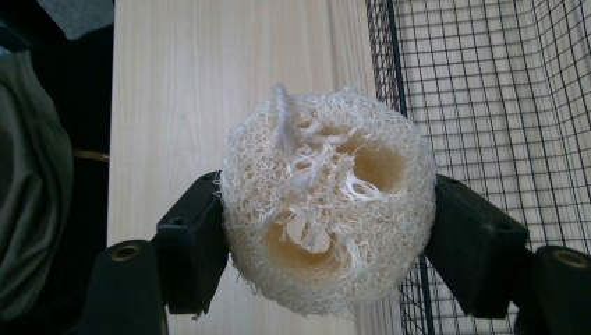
A gripper closing on the pale loofah sponge needs an opening of about 6 cm.
